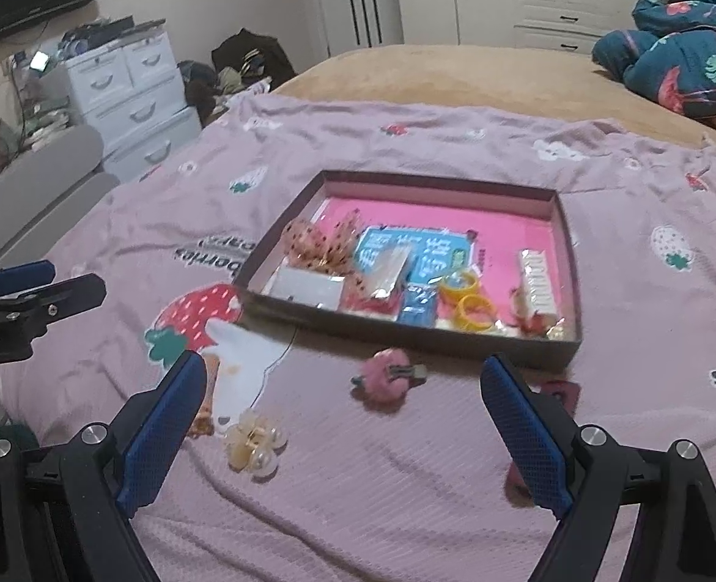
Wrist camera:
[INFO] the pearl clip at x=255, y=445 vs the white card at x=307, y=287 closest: pearl clip
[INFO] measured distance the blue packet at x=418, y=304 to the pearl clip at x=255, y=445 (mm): 167
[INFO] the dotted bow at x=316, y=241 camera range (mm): 372
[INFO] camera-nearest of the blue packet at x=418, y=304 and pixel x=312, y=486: pixel x=312, y=486
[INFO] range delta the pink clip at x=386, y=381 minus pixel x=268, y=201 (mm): -217
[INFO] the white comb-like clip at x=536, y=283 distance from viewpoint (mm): 290
